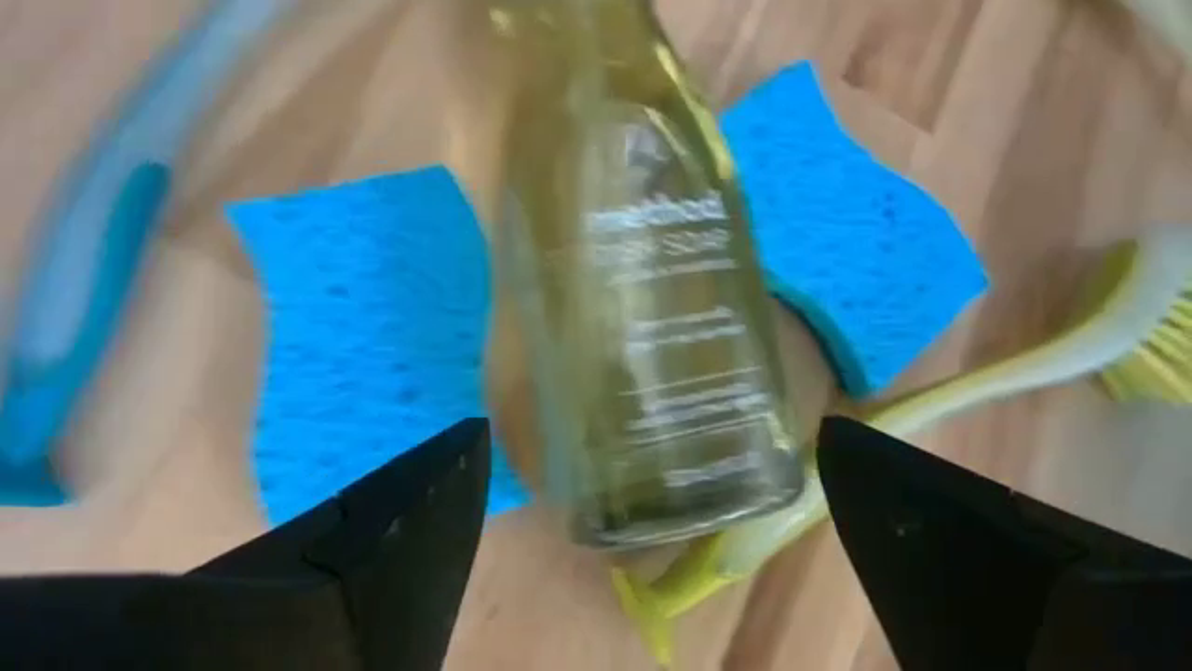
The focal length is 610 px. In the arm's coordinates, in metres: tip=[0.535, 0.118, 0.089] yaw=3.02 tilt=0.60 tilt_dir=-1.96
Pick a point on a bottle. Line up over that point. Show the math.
Bottle: at (643, 355)
Going straight down, the gripper lands at: (635, 442)
Gap right in the image ≈ 0.002 m
Gap up in the image ≈ 0.019 m
Image right, in the arm's axes = (cos(yaw), sin(yaw)) = (cos(3.02), sin(3.02)) = (-0.993, 0.121)
Image up, in the arm's axes = (-sin(yaw), cos(yaw)) = (-0.121, -0.993)
Move = gap right × image right + gap up × image up = 0.002 × (-0.993, 0.121) + 0.019 × (-0.121, -0.993) = (-0.004, -0.019) m
Target = tip + move = (0.535, 0.118) + (-0.004, -0.019) = (0.531, 0.099) m
Distance to move = √((-0.004)² + (-0.019)²) = 0.019 m
Lined up already (within 0.02 m)? 0.019 < 0.02, so yes
